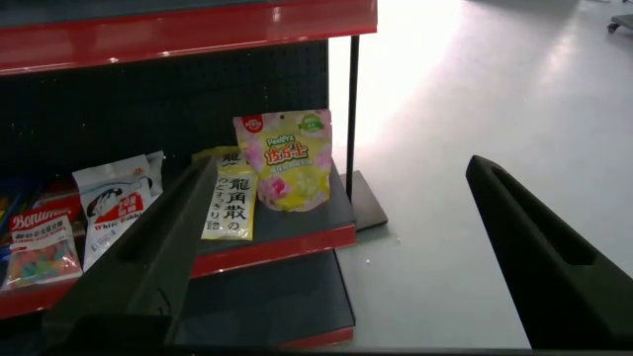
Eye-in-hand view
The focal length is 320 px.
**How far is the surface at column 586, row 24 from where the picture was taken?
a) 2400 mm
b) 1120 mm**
a

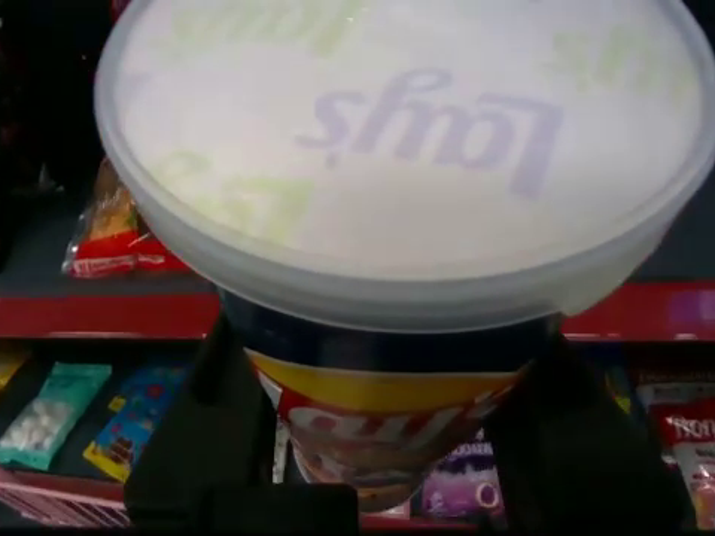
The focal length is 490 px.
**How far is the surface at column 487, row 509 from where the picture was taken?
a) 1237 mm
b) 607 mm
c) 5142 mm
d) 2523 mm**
b

